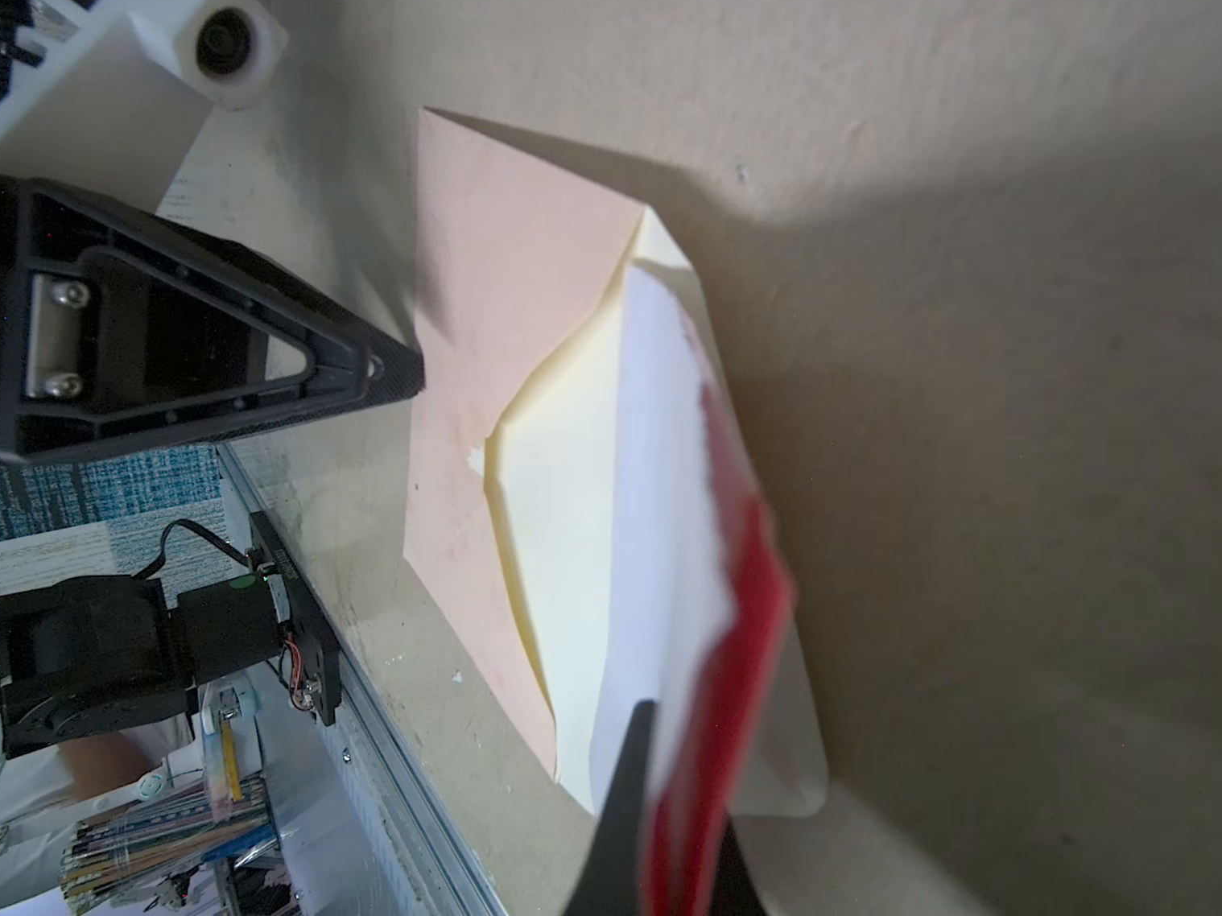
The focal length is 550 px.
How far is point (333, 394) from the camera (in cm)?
15.0
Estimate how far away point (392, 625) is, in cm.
26.5
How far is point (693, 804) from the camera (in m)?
0.069
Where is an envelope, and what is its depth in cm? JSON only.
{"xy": [571, 545], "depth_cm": 13.7}
